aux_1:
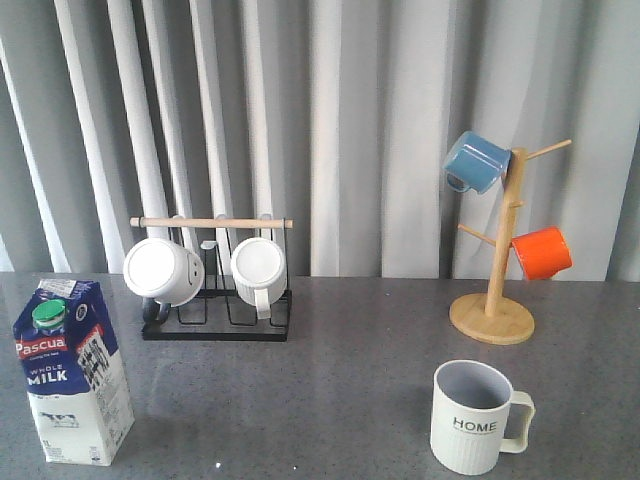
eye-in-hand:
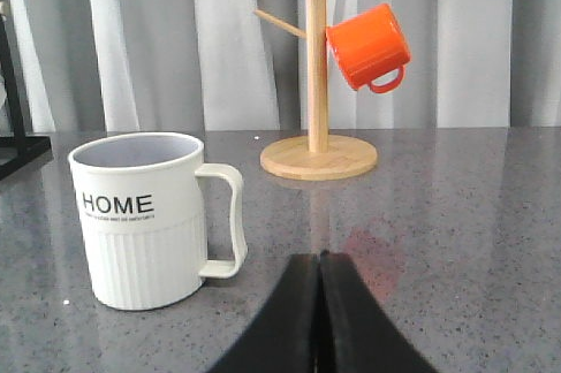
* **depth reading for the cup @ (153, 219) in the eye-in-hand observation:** 342 mm
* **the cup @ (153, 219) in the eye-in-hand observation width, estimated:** 100 mm
